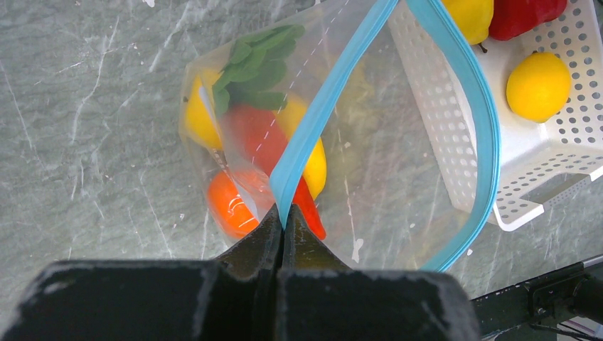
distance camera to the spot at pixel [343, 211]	38cm
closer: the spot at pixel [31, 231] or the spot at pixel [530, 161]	The spot at pixel [31, 231]
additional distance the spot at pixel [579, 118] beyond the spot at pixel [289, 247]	31cm
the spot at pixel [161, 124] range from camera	32cm
